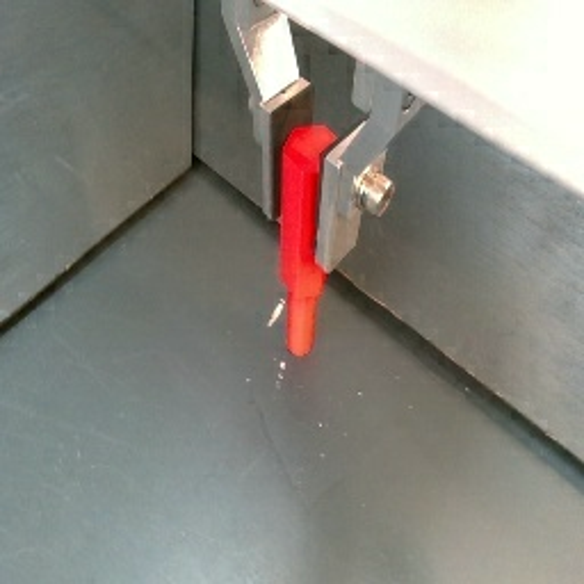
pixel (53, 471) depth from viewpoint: 174 mm
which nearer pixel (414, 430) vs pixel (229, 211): pixel (414, 430)
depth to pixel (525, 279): 175 mm
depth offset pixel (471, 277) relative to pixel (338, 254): 53 mm
